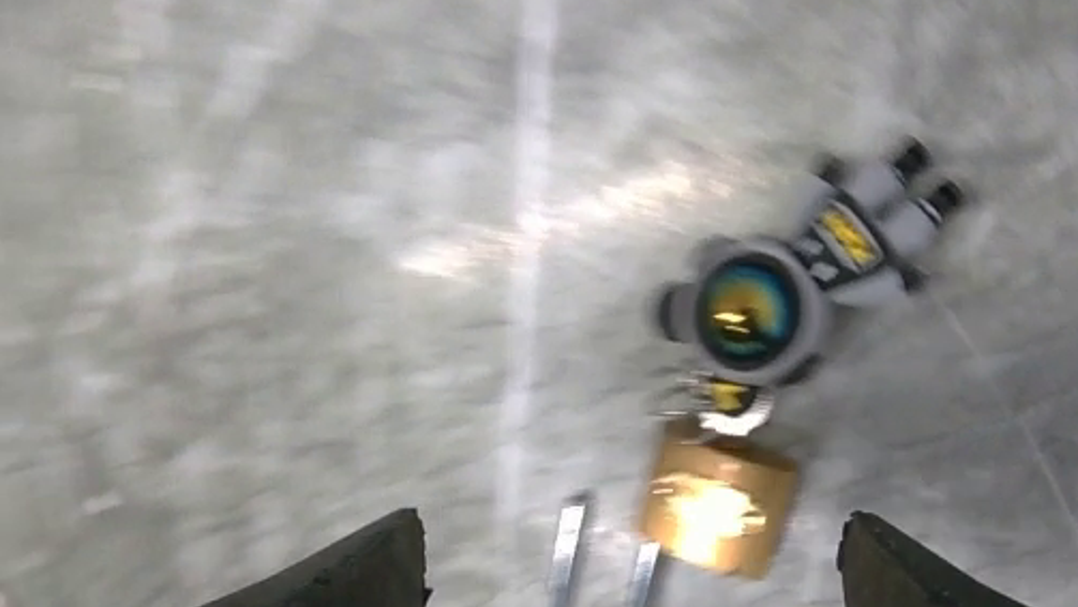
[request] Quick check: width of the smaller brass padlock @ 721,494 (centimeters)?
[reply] 2.9 cm
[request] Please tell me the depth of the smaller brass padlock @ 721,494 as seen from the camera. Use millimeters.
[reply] 172 mm
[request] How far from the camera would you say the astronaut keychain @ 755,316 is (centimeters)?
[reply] 15.2 cm
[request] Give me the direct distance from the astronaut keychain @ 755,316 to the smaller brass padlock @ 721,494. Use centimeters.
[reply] 3.9 cm
